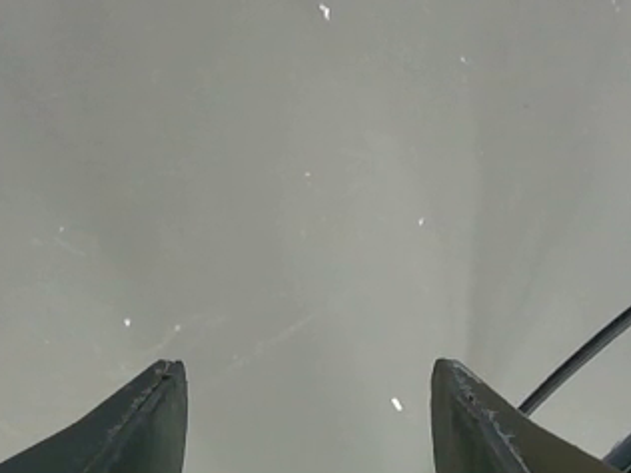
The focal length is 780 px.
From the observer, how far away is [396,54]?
14.20 inches

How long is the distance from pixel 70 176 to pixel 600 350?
1.021ft

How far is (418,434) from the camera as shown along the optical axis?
391 millimetres

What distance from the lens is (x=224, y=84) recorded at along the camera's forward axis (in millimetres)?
321

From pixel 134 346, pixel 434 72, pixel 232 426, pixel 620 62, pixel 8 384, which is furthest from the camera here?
pixel 620 62

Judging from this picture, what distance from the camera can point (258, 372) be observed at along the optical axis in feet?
1.123

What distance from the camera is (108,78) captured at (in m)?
0.298

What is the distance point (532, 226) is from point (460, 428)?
310mm

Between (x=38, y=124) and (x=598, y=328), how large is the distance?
1.059ft

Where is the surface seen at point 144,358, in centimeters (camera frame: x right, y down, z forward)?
(-7.0, 5.0, 31.6)

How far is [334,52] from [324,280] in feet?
0.329

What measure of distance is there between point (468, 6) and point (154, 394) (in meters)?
0.305

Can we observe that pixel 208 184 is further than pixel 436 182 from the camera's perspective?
No

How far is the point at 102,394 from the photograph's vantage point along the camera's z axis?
0.309m

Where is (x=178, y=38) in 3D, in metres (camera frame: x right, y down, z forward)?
(-0.054, -0.077, 0.310)

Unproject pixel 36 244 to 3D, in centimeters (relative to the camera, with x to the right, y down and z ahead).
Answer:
(-10.5, 0.3, 29.0)

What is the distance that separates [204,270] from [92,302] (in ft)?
0.157

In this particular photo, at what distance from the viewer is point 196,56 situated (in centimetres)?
31.4

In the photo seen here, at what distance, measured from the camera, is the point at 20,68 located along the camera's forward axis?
0.926 feet

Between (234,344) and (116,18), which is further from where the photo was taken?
(234,344)

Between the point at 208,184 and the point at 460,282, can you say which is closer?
the point at 208,184

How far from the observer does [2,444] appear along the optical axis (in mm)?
291

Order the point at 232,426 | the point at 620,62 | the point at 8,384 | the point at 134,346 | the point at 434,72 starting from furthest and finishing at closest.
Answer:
the point at 620,62
the point at 434,72
the point at 232,426
the point at 134,346
the point at 8,384
